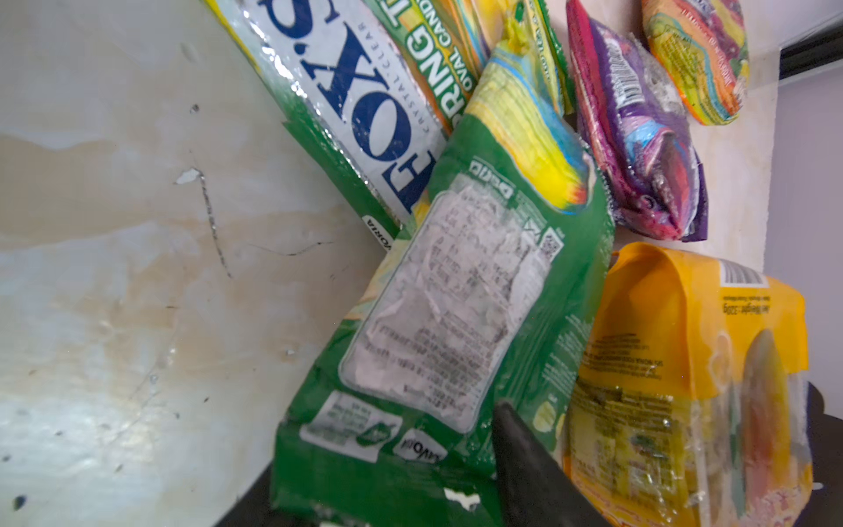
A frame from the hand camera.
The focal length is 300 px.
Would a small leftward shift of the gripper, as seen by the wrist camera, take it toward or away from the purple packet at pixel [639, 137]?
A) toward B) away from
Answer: B) away from
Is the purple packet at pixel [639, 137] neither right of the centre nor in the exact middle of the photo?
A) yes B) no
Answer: B) no
